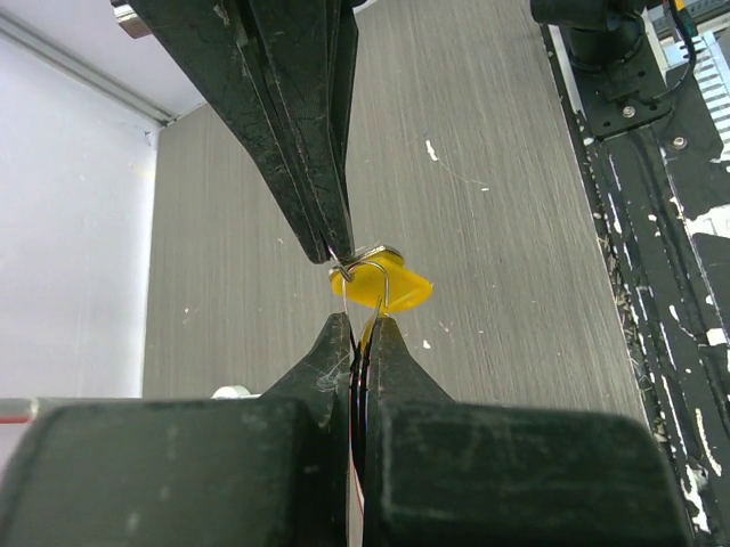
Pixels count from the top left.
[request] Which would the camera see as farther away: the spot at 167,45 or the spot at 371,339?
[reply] spot at 371,339
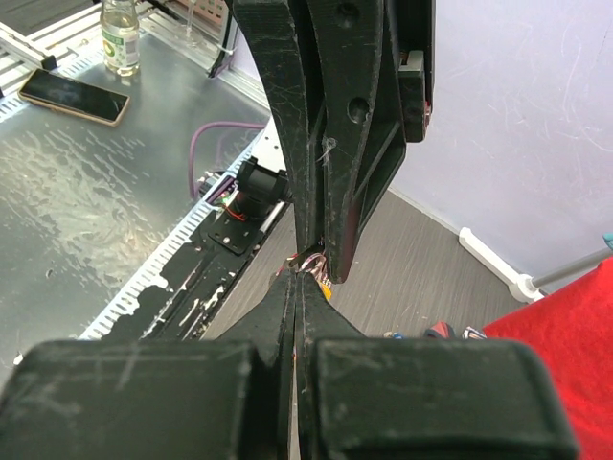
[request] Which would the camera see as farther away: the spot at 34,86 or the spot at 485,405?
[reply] spot at 34,86
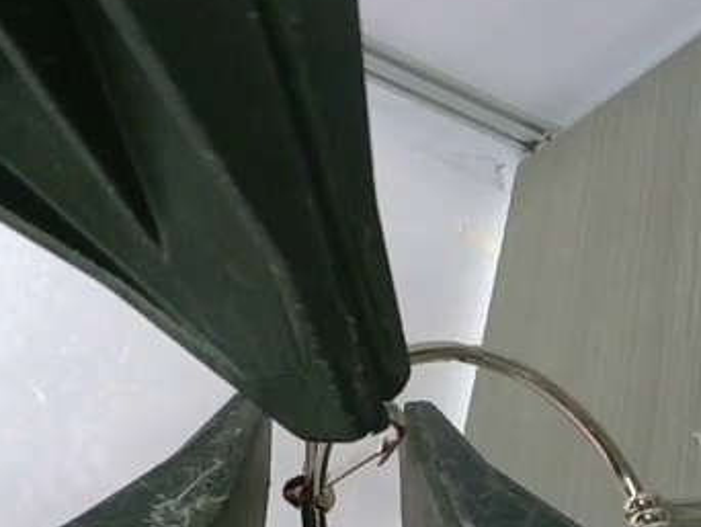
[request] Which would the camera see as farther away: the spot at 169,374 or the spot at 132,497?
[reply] spot at 169,374
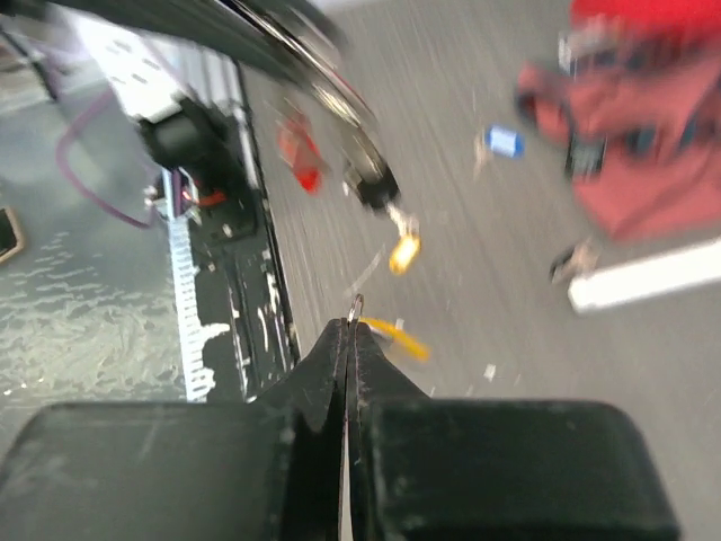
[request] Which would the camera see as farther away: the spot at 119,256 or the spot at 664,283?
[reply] spot at 119,256
